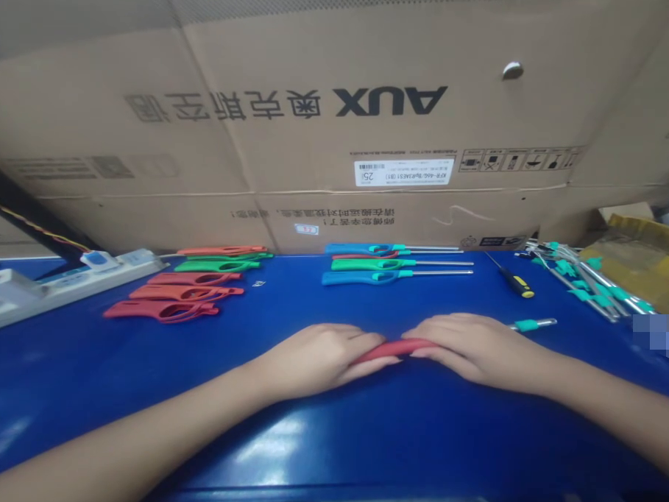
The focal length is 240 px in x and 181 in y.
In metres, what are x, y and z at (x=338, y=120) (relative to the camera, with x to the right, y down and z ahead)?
(0.007, -0.219, 0.304)

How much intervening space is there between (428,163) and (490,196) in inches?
5.17

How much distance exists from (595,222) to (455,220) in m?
0.291

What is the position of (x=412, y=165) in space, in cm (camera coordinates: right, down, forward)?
(11.5, -16.5, 33.3)

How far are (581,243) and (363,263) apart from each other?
1.549 ft

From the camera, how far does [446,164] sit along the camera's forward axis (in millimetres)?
325

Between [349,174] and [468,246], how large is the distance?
0.297 m

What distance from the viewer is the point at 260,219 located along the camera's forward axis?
452mm

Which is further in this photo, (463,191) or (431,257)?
(431,257)

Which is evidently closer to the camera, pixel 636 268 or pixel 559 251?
pixel 636 268

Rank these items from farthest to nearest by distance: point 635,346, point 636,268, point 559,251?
point 559,251, point 636,268, point 635,346

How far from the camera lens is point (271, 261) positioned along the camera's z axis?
48.6cm

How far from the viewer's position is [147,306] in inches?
15.55

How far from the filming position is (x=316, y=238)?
0.477 metres

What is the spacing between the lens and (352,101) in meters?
0.286

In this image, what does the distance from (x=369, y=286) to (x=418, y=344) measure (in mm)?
174

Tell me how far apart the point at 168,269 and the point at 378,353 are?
0.448m

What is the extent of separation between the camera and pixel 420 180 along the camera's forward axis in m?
0.349

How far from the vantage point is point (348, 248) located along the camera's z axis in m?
0.454

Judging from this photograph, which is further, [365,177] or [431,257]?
[431,257]

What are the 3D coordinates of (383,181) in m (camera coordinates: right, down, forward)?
(0.076, -0.142, 0.359)

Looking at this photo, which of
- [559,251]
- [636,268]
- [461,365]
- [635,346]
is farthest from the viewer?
[559,251]

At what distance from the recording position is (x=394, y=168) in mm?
341
